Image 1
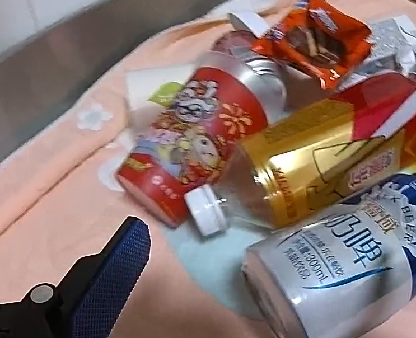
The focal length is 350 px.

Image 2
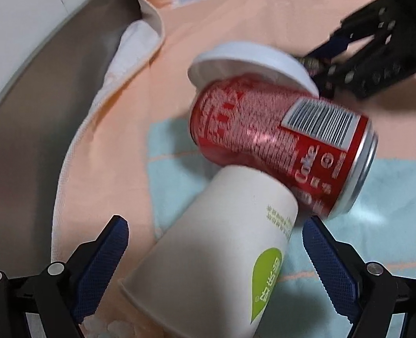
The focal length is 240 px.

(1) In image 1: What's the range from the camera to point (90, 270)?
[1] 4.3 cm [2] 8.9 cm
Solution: 2
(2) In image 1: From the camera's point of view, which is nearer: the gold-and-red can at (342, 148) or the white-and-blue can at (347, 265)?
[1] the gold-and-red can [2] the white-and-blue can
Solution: 2
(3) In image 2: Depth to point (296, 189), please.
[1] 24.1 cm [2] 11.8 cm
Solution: 2
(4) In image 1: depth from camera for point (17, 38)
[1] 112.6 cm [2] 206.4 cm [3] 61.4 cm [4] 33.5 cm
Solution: 4
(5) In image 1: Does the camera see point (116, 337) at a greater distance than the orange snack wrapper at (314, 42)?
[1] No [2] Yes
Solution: 1
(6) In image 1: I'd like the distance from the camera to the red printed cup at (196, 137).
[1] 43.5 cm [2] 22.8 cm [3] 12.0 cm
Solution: 2
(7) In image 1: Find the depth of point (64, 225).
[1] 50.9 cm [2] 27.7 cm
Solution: 2
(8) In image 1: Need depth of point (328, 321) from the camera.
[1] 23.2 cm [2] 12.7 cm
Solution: 2
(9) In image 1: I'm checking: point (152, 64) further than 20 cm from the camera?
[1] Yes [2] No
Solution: 1
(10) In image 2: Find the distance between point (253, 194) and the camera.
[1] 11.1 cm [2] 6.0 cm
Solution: 1
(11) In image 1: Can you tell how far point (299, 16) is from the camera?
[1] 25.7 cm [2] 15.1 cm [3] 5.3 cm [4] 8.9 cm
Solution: 1
